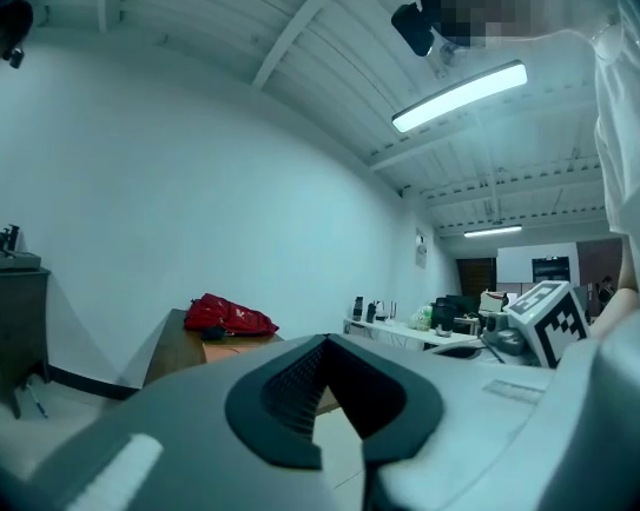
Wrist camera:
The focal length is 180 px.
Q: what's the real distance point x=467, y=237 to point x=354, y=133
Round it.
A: 412 cm
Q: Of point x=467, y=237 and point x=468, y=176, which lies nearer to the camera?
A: point x=468, y=176
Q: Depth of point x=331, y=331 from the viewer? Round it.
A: 168 cm
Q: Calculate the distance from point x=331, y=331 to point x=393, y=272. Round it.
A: 134 cm
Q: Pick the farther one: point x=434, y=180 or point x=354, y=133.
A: point x=434, y=180
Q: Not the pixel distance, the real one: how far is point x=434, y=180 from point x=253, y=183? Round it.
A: 271 cm
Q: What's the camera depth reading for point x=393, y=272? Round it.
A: 248 cm
